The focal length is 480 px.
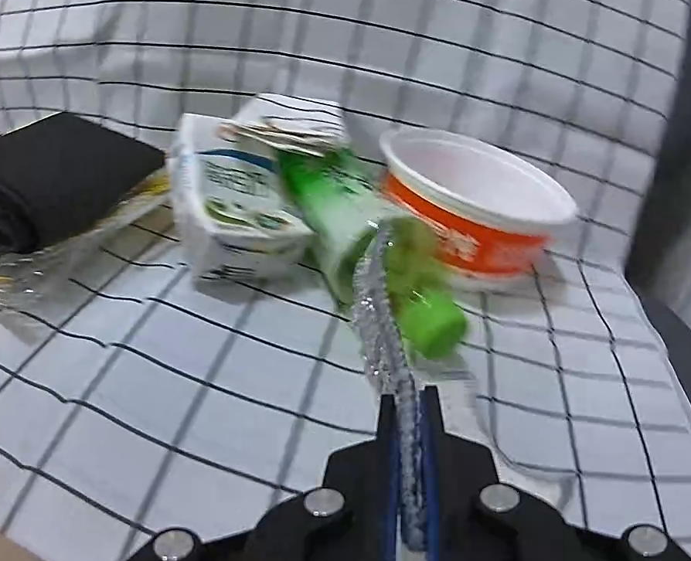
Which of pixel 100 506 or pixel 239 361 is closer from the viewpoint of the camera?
pixel 100 506

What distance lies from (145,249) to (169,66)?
172 mm

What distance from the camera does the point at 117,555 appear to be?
0.422ft

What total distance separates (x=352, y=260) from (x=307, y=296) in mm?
39

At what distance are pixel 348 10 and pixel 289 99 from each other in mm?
83

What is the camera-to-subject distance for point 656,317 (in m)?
0.319

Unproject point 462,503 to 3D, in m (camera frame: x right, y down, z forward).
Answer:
(0.020, 0.040, 0.076)

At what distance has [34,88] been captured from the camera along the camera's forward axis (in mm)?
361

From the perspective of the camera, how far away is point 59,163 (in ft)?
0.775

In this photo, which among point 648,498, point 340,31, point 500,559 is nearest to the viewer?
point 500,559

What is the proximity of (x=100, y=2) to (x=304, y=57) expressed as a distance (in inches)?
7.55

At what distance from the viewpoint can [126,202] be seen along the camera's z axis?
27.9 centimetres

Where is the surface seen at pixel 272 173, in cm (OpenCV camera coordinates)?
(-4.6, -6.6, 28.9)

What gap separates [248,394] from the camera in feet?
0.682

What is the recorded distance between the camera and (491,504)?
2.81 inches

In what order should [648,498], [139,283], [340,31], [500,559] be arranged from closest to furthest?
[500,559], [648,498], [139,283], [340,31]

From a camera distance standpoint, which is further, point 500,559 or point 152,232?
point 152,232

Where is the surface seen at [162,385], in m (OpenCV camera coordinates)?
(-0.083, 0.046, 0.199)

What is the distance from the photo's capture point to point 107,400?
18.5 centimetres

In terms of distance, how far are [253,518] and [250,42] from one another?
330 mm

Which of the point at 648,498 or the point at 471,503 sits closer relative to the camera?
the point at 471,503

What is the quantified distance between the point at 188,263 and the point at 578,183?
12.07 inches

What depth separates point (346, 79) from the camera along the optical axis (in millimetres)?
354
